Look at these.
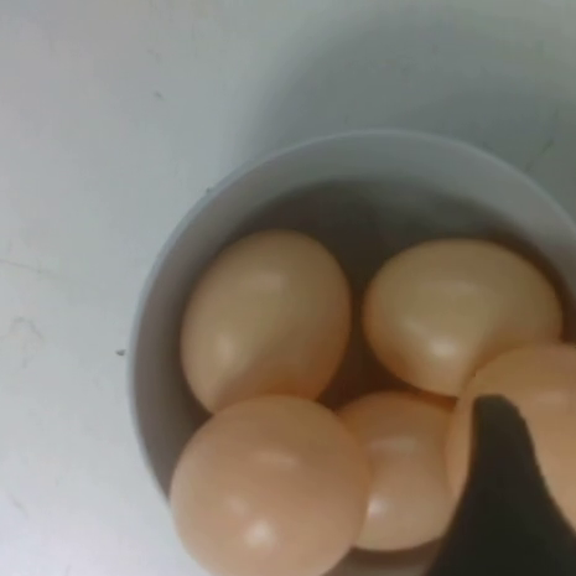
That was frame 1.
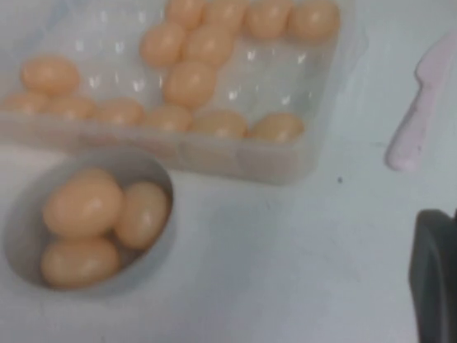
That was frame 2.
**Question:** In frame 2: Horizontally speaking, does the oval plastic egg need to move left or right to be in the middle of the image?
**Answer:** right

